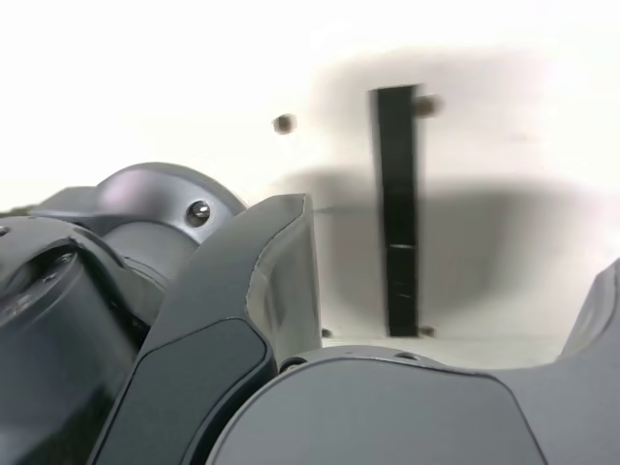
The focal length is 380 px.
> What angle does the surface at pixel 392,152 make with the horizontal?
1 degree
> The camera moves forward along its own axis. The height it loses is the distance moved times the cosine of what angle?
32 degrees
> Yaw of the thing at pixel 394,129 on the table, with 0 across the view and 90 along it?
81 degrees
